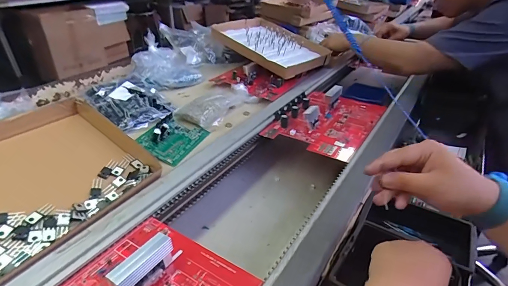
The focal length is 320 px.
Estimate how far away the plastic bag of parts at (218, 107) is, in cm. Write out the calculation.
Edge pixels: (173, 114), (259, 99)
Real span ≈ 20.5 cm
Span in the image = √((259 - 173)² + (114 - 99)²) = 87 px
Depth = focal length · real span / span in the image = 320 · 20.5 / 87 = 75.4 cm
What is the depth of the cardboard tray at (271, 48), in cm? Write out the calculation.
Edge pixels: (220, 23), (315, 68)
Real span ≈ 32.4 cm
Span in the image = √((315 - 220)² + (68 - 23)²) = 105 px
Depth = focal length · real span / span in the image = 320 · 32.4 / 105 = 98.7 cm
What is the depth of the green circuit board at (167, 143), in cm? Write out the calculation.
Edge pixels: (135, 140), (209, 132)
Real span ≈ 14.9 cm
Span in the image = √((209 - 135)² + (140 - 132)²) = 74 px
Depth = focal length · real span / span in the image = 320 · 14.9 / 74 = 64.4 cm
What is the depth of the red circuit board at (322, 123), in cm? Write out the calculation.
Edge pixels: (259, 134), (386, 107)
Real span ≈ 29.7 cm
Span in the image = √((386 - 259)² + (134 - 107)²) = 130 px
Depth = focal length · real span / span in the image = 320 · 29.7 / 130 = 73.1 cm
